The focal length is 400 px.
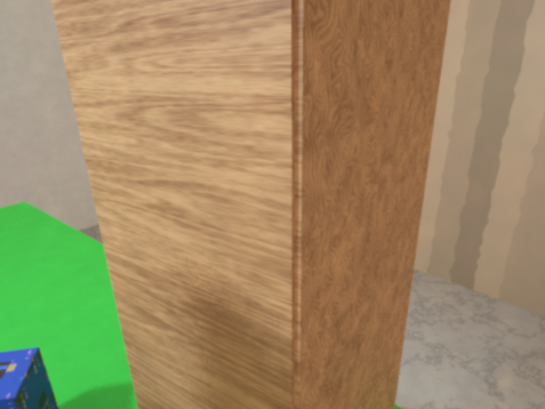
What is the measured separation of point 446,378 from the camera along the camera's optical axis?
1.554 m

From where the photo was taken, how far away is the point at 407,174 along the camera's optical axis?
43.2cm

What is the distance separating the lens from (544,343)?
5.729 ft

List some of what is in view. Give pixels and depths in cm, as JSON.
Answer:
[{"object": "box", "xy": [19, 406], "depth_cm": 47.1}]

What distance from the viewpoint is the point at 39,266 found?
1085 mm

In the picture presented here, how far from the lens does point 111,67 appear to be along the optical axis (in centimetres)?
30.5

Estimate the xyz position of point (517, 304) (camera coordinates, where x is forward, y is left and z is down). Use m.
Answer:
(1.996, -1.162, 0.482)

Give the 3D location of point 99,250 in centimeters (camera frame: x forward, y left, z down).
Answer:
(117.4, 52.2, 14.0)

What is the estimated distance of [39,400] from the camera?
0.528 meters

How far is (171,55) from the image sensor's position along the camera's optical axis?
0.876ft

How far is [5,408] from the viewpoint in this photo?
1.525 ft
